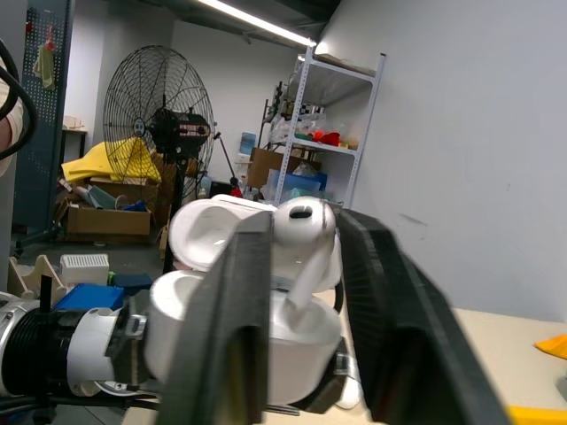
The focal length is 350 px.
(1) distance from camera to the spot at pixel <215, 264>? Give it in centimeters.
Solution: About 7.3 cm
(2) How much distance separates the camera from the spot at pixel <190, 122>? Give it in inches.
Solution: About 46.2 in
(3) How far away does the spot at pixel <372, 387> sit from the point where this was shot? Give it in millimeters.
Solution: About 68 mm
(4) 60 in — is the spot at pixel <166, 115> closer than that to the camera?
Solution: Yes
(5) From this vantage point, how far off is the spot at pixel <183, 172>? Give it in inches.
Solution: About 49.0 in
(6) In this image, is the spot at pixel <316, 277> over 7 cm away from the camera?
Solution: Yes
